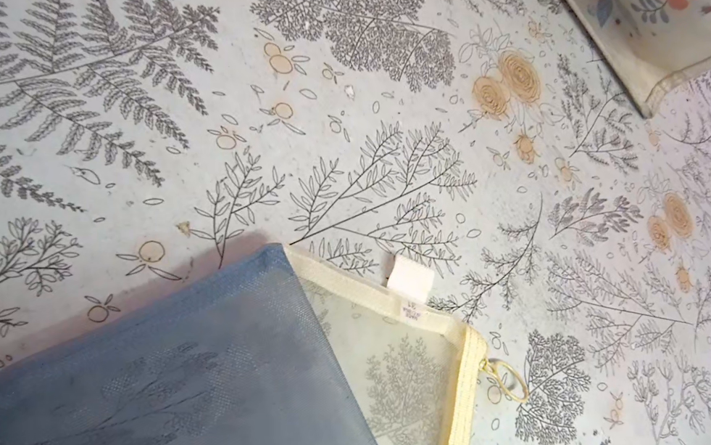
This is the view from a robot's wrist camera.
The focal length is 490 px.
Comparing how far the surface at (13, 31) and the surface at (653, 94) are from the camera, the nearer is the surface at (13, 31).
Comparing how far the surface at (73, 221) and the surface at (316, 197) are from the camera, the nearer is the surface at (73, 221).
Comparing how far the surface at (407, 39) and the surface at (96, 92) are from the camera, the nearer is the surface at (96, 92).
In camera coordinates, the surface at (515, 303) has a depth of 10.3 inches.
The distance of the surface at (73, 221) from the surface at (653, 94) is about 16.5 inches.
The estimated distance from the surface at (13, 31) to the surface at (316, 197) is 4.9 inches.
